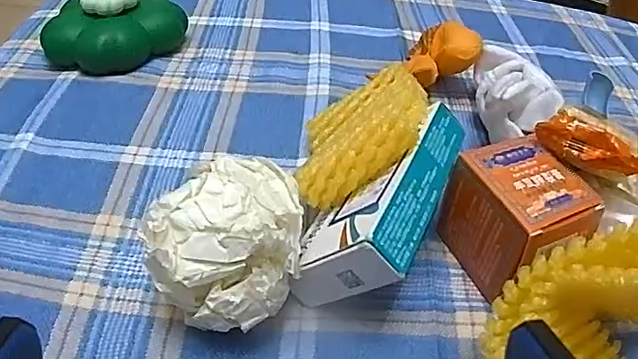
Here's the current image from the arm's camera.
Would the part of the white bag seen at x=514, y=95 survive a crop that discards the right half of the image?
no
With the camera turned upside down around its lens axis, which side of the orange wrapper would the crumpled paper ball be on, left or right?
right
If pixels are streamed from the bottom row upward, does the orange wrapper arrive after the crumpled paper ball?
yes
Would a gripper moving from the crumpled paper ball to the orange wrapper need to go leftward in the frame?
no
